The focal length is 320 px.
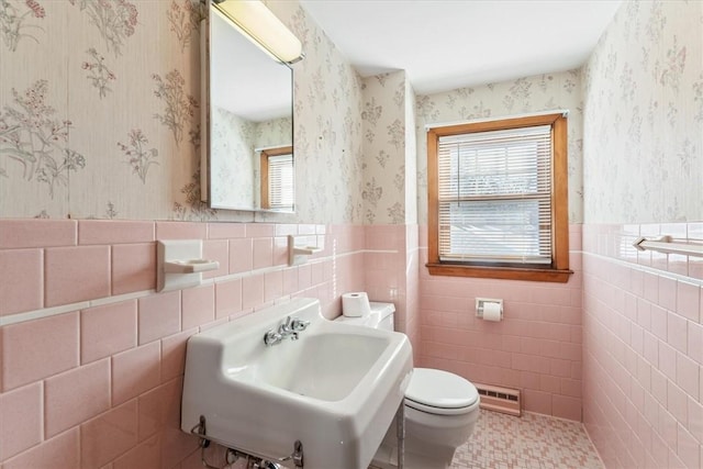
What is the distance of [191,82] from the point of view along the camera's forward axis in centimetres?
91

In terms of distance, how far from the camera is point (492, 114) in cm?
222

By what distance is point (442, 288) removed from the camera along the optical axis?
2352 mm

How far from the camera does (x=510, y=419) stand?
2088 millimetres

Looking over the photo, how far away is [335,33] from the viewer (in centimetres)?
168

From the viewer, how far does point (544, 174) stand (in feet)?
7.09

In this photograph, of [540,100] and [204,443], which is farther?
[540,100]

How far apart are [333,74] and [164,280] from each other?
1.44 meters

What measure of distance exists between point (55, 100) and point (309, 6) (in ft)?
4.05

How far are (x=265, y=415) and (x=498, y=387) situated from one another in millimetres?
1998

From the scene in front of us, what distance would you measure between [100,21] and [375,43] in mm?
1400

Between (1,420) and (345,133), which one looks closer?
(1,420)

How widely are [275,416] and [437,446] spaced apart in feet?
3.84

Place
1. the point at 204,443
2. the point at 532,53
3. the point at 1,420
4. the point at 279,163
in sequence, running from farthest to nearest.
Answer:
the point at 532,53 > the point at 279,163 > the point at 204,443 > the point at 1,420

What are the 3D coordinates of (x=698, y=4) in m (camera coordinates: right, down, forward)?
(1.01, -0.67, 0.94)

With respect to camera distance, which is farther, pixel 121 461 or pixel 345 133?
pixel 345 133

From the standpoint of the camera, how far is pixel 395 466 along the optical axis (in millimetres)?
1575

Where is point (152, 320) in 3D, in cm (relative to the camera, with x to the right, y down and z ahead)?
(-48, 21, 78)

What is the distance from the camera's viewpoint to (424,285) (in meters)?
2.40

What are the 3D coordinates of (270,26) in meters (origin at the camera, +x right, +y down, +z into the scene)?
(-0.28, -0.73, 1.13)

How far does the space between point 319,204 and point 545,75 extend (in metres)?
1.77

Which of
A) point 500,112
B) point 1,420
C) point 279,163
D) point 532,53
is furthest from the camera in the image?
point 500,112

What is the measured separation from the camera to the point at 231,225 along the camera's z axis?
1.03 m
